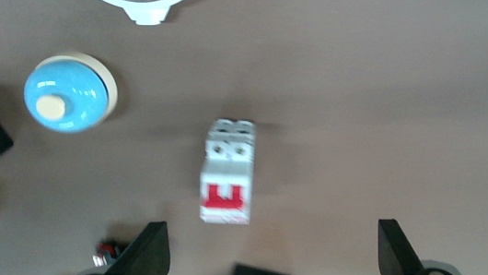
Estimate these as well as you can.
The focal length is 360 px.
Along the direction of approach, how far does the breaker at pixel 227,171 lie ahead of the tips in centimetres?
11.3
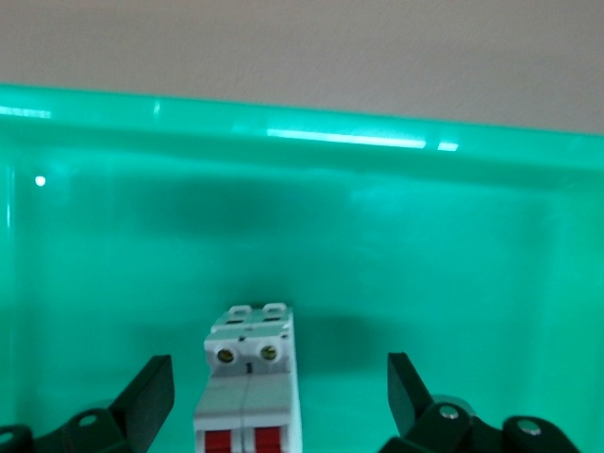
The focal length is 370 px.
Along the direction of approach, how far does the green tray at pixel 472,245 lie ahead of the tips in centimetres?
2.9
